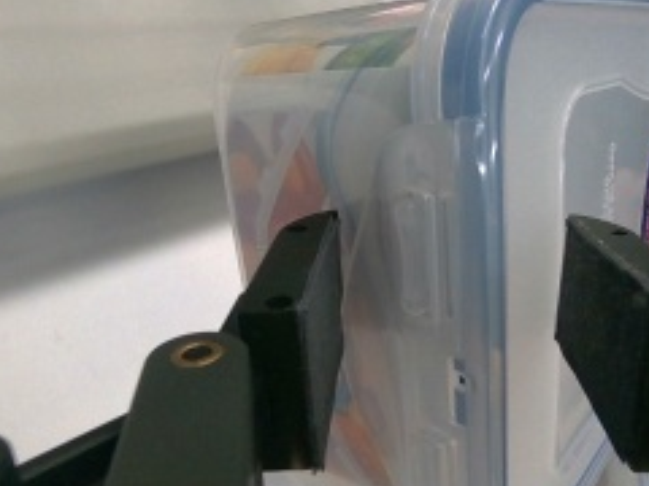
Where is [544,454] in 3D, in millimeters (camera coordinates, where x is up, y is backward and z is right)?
(-53, -138, 55)

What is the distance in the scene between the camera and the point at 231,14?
345mm

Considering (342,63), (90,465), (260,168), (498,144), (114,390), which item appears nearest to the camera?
(90,465)

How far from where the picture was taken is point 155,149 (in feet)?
0.863

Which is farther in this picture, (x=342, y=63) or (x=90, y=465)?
(x=342, y=63)

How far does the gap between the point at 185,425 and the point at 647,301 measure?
62 mm

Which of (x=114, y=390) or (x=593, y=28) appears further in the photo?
(x=114, y=390)

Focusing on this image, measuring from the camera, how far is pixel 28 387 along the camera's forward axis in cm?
19.4

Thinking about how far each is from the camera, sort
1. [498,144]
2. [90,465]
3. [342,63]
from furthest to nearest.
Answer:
[342,63] > [498,144] > [90,465]

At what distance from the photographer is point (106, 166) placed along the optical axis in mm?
248

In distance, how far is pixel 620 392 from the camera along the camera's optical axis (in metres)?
0.083

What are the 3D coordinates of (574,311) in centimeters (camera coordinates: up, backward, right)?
(-1.3, -10.3, 4.6)

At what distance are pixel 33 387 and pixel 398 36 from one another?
15.6 cm

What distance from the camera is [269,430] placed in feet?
0.284

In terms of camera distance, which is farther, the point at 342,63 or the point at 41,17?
the point at 41,17

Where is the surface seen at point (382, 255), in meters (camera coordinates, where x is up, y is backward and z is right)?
(-0.003, -0.120, 0.012)

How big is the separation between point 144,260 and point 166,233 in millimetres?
17

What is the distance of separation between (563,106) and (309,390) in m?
0.085

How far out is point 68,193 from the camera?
24.4 cm

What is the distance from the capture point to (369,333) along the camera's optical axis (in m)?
0.131

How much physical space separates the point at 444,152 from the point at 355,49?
38mm

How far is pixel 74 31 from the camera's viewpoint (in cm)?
28.3

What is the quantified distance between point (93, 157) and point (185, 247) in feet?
0.158
